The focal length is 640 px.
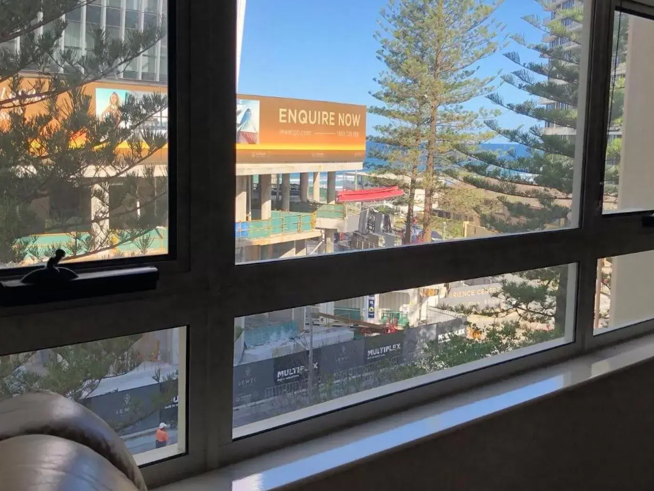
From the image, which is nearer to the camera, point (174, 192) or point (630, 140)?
point (174, 192)

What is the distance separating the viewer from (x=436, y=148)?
74.7 inches

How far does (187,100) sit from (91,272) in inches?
15.8

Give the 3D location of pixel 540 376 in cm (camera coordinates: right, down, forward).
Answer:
(74, 45, 221)

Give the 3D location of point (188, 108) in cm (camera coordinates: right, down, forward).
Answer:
(-29, -29, 134)

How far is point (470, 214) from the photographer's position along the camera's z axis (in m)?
2.02

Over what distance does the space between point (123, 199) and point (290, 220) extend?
1.38 ft

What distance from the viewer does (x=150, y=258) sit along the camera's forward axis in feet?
4.38

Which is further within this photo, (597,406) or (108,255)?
(597,406)

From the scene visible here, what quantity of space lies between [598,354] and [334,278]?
1.39 metres

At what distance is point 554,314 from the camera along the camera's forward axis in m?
2.44

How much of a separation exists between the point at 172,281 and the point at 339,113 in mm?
613

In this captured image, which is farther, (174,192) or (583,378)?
(583,378)

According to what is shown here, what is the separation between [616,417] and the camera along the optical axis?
2401mm

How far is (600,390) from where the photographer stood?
7.55ft

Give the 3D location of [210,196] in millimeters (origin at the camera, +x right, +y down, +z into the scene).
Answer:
(-252, -106, 1383)

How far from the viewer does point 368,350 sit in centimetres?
185

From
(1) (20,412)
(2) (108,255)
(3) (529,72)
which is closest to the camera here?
(1) (20,412)

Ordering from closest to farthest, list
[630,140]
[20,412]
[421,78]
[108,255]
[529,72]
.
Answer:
1. [20,412]
2. [108,255]
3. [421,78]
4. [529,72]
5. [630,140]

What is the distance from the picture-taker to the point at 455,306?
2.08 meters

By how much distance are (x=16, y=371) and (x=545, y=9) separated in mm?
1932

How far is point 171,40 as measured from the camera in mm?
1310

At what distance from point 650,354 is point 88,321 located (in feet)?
7.12
